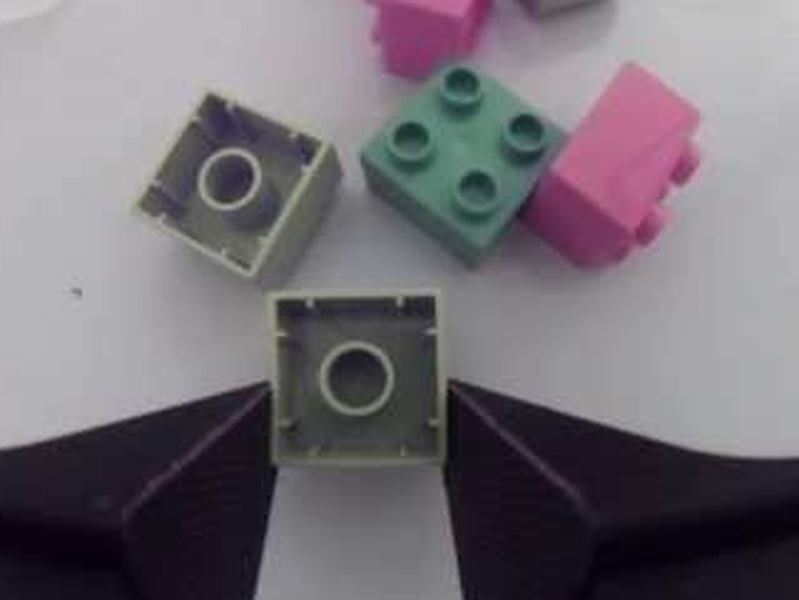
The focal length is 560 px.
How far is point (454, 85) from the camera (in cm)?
11.3
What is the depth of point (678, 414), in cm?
10.8
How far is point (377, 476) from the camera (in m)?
0.113
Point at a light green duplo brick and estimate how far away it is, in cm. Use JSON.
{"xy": [357, 339], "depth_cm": 10.3}
